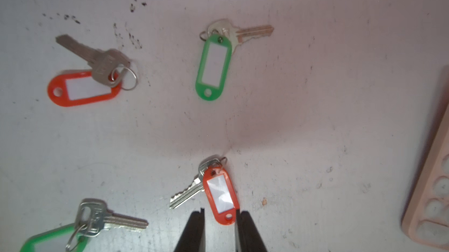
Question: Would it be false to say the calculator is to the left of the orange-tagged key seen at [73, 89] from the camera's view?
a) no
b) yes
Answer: b) yes

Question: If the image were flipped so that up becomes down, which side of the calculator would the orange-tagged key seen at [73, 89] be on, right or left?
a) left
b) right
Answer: a) left

